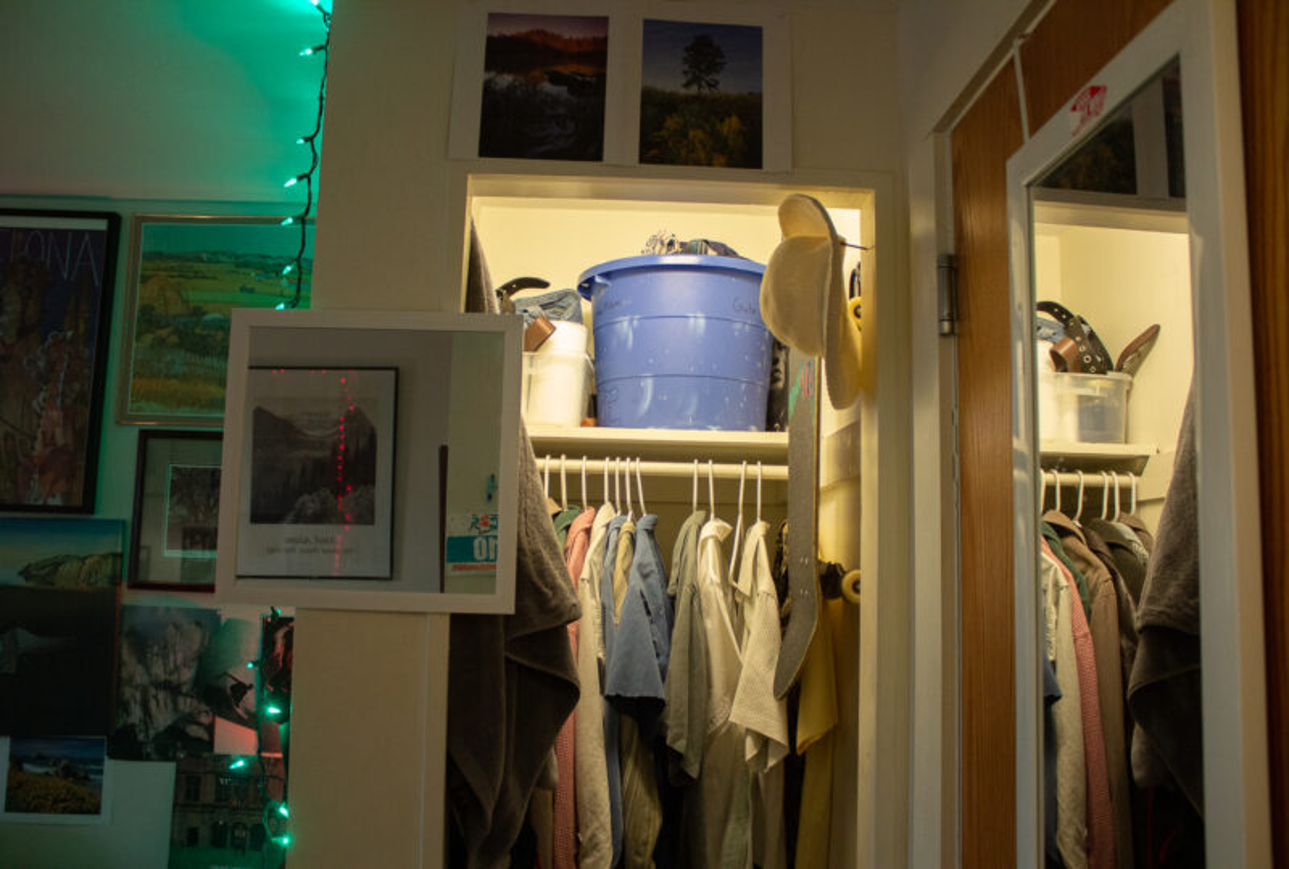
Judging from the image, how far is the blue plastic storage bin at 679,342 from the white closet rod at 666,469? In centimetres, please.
30.7
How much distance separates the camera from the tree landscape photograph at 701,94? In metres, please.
2.208
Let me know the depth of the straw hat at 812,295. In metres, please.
2.319
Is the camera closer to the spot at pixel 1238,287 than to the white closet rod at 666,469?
yes
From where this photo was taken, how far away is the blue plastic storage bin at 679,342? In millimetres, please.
2723
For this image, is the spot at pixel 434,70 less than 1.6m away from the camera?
no
